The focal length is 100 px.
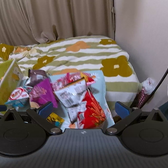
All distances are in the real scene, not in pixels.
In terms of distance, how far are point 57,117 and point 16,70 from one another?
0.316 m

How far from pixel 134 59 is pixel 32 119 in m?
1.075

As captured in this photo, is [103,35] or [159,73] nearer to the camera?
[159,73]

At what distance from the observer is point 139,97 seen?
0.769 meters

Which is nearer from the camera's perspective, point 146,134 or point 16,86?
point 146,134

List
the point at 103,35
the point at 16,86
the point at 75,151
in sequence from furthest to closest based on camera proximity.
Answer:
the point at 103,35
the point at 16,86
the point at 75,151

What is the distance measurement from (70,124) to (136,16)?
101.8cm

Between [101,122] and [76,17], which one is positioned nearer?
[101,122]

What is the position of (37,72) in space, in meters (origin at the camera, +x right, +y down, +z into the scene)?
(-0.191, -0.046, 0.362)

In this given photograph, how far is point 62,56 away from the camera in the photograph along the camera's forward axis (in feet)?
2.930

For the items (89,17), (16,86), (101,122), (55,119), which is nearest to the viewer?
(101,122)

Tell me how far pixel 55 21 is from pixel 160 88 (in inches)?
55.53

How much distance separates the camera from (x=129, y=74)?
64.9 centimetres

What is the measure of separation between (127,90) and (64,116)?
1.539 ft

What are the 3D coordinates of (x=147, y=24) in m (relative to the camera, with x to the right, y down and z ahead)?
(0.529, -0.487, 0.550)

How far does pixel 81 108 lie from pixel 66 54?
773 millimetres

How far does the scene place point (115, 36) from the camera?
4.149ft

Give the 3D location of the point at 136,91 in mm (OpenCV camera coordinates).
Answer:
(379, 55, 617)

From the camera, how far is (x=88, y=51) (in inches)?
36.35

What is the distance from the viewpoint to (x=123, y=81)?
0.620 meters

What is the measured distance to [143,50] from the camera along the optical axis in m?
0.726

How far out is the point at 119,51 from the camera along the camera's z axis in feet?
2.842

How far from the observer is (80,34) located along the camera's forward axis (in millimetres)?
1345
